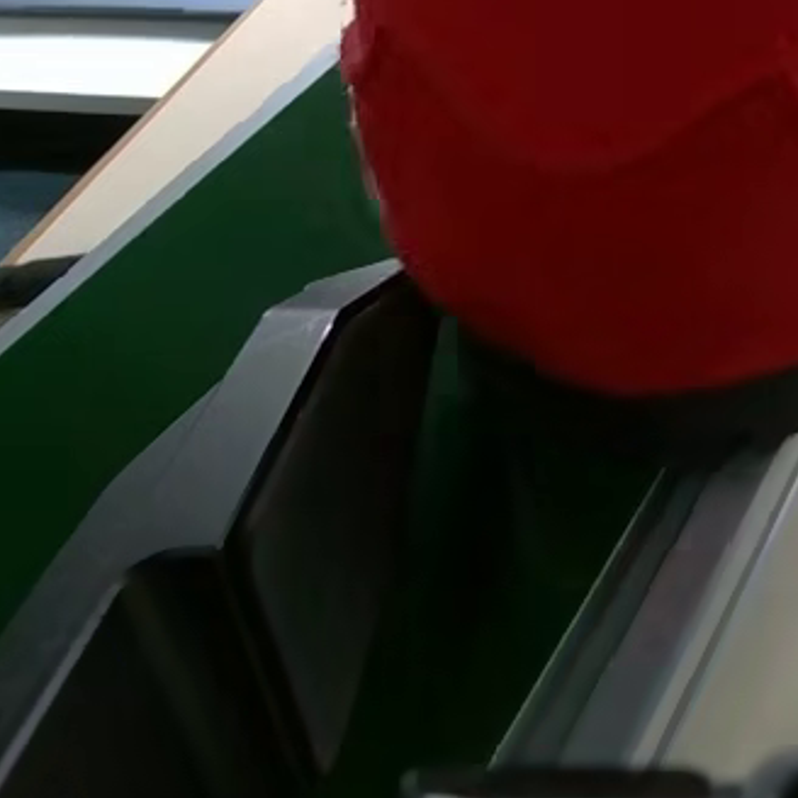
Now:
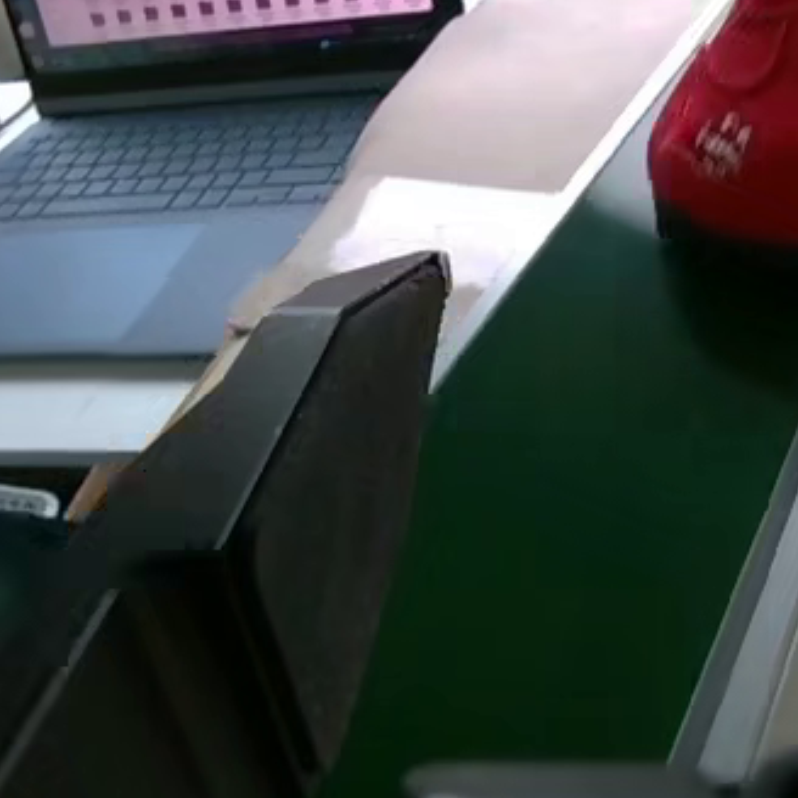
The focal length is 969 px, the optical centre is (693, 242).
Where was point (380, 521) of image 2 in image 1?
on the gripper
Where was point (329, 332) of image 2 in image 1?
on the gripper
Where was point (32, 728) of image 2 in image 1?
on the gripper
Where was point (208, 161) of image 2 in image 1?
out of view
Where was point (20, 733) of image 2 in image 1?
on the gripper
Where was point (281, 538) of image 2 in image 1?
on the gripper
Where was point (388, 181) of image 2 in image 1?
out of view
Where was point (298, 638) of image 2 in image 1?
on the gripper
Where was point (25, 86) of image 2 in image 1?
out of view
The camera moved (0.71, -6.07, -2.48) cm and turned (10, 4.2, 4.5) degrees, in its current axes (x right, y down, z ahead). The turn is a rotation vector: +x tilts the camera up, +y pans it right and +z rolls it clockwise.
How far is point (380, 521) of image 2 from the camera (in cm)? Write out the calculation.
Same point in image 1: it moves with the camera, so can't triangulate
Depth by eye ≈ 8.4 cm
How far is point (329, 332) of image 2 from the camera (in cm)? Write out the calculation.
Same point in image 1: it moves with the camera, so can't triangulate
Depth by eye ≈ 7.7 cm
